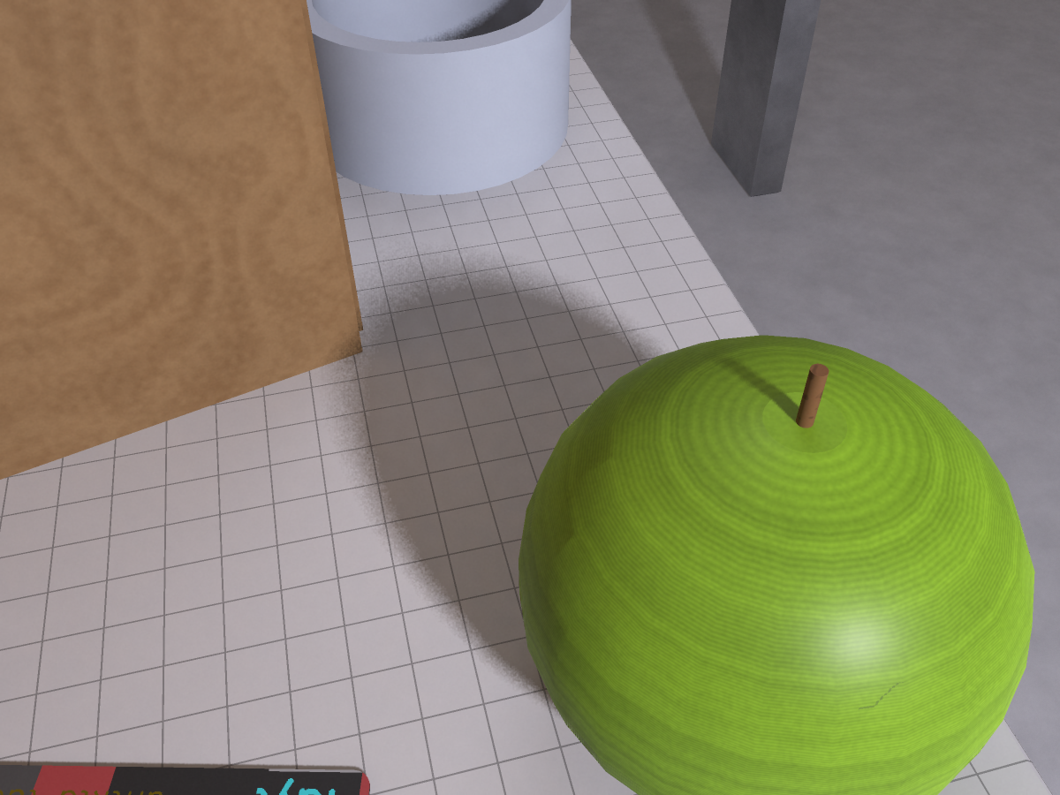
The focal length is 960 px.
[INFO] farther of point [757, 479] and point [513, 18]: point [513, 18]
[INFO] point [862, 148] depth estimate (centimeters): 165.3
[INFO] measured depth of point [343, 575] (centimeters): 21.1
[INFO] point [255, 242] vs point [84, 107] nearer: point [84, 107]
[INFO] dist point [84, 107] to point [862, 148] (centimeters): 164.9
[INFO] point [343, 575] to point [513, 18] dist (centimeters): 22.4
